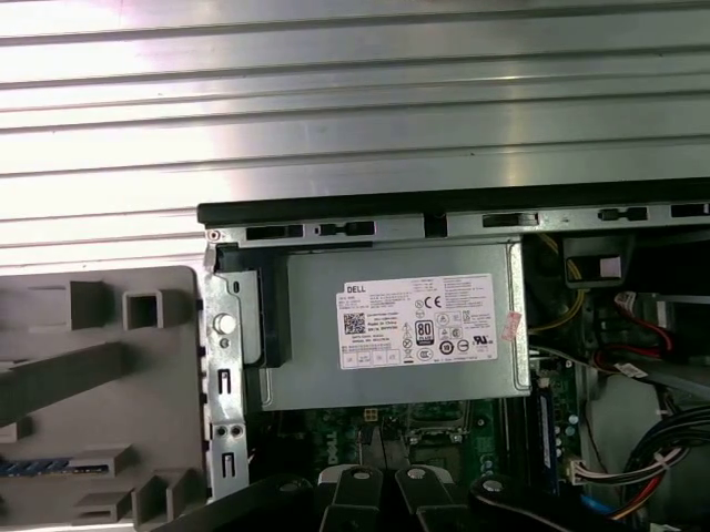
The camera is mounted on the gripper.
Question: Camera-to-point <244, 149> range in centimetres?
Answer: 37.9 centimetres.

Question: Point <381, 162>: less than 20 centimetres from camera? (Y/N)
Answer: N.

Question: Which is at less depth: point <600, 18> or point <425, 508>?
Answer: Point <425, 508>.

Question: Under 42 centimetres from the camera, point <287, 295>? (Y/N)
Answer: Y.

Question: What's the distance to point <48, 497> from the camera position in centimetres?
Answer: 36.1 centimetres.

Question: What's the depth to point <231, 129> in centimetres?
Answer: 38.0 centimetres.

